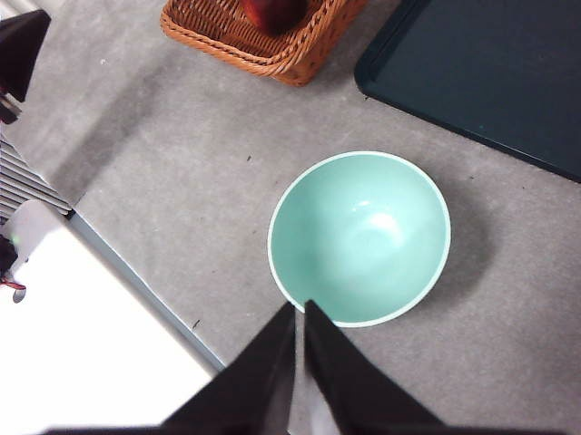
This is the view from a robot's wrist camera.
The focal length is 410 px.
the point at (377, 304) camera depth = 26.8 centimeters
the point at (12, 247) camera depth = 47.7 centimeters
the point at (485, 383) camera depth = 25.5 centimeters
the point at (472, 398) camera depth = 25.5 centimeters
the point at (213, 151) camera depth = 41.3 centimeters
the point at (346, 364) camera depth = 8.4 centimeters
